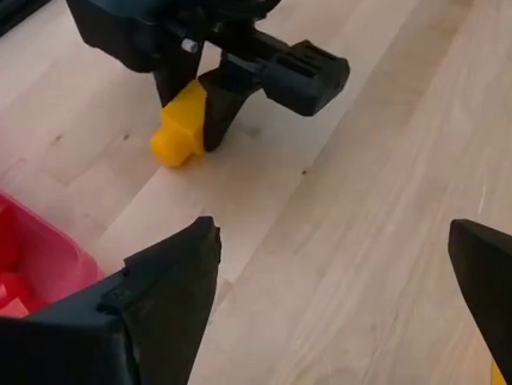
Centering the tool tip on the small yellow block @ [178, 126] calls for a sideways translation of 9 cm left.
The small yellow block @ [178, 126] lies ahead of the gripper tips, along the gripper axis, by 16 cm.
